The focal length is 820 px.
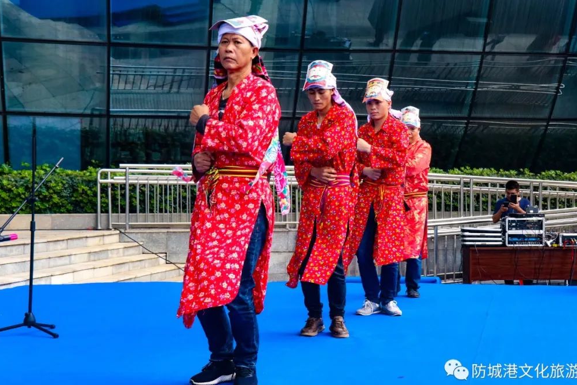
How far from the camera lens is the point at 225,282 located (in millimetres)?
4439

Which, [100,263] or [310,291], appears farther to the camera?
[100,263]

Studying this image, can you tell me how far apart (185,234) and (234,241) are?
8405 mm

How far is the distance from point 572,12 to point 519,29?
3.99ft

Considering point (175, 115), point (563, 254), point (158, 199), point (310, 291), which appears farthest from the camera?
point (175, 115)

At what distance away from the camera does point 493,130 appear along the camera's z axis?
18.6m

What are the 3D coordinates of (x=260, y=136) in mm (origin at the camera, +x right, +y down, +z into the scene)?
(-158, -314, 4577)

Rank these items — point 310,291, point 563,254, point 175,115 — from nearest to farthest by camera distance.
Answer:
point 310,291 → point 563,254 → point 175,115

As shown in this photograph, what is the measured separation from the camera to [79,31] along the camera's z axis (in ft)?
54.7

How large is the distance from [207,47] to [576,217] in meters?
8.27

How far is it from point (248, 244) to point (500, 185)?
38.1 feet

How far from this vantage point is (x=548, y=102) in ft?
60.9

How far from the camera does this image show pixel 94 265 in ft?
35.8

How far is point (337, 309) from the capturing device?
6417 mm

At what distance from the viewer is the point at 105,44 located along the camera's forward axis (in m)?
16.8

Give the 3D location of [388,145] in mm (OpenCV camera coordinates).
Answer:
(898, -419, 7331)

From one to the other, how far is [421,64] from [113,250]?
28.7 ft

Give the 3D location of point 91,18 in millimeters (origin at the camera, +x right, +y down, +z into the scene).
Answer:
(-4034, -3560, 16677)

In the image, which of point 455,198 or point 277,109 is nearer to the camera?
point 277,109

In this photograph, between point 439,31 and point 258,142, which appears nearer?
point 258,142

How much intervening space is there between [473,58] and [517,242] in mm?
8435

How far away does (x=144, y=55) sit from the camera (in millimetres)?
16976

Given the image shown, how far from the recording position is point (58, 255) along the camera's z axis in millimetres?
10877
